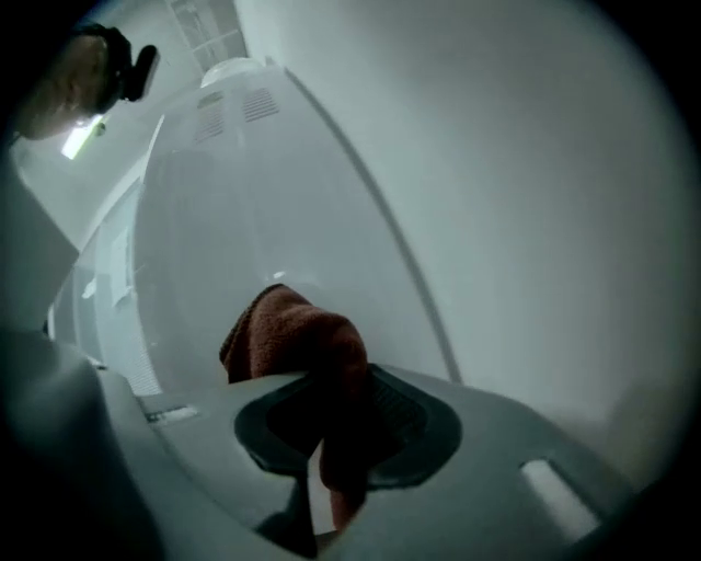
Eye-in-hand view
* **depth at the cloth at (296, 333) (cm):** 8.7
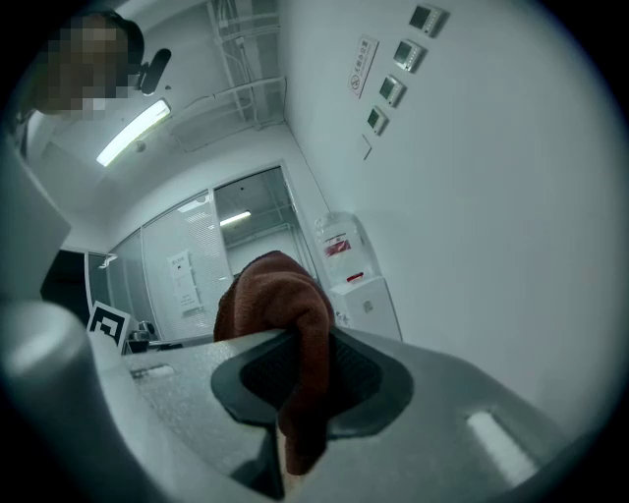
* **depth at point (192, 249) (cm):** 142.5
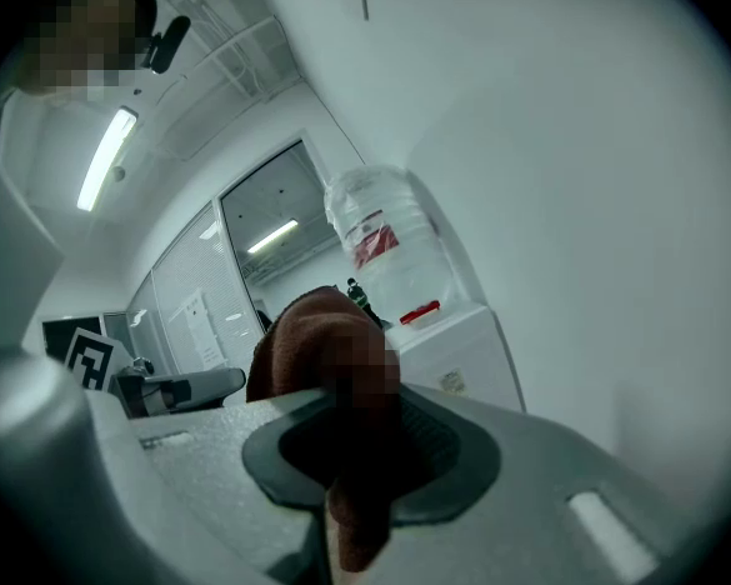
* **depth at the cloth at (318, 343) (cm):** 9.3
